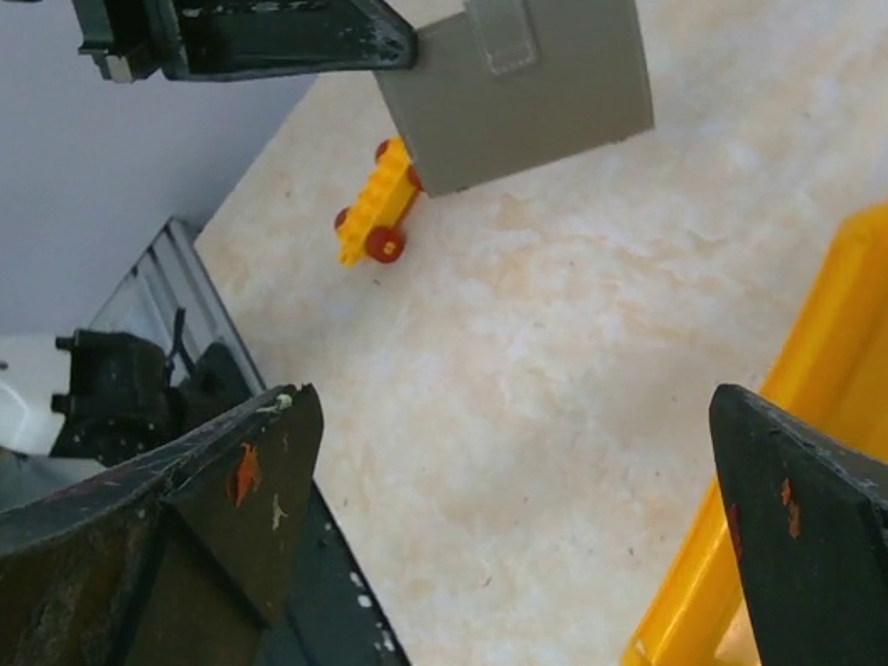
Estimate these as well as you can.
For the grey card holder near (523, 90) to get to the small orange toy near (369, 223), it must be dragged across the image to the left.
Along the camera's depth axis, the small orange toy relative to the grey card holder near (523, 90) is farther.
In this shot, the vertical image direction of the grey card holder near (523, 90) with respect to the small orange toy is up.
